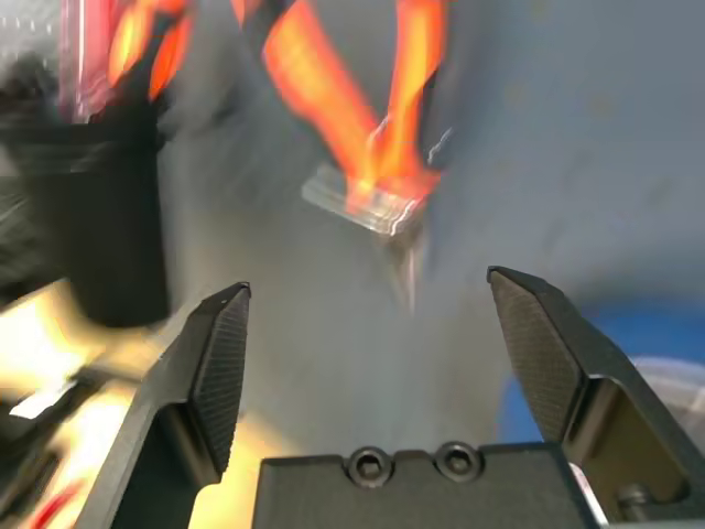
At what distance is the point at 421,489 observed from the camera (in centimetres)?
6.1

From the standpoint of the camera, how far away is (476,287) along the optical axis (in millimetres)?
225

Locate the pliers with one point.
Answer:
[404, 121]

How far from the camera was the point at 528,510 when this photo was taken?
0.191 feet

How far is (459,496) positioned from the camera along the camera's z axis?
0.197 ft

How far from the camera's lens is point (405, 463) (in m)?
0.065

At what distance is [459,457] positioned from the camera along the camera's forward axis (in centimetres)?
6.7

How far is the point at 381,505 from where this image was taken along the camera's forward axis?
60 mm
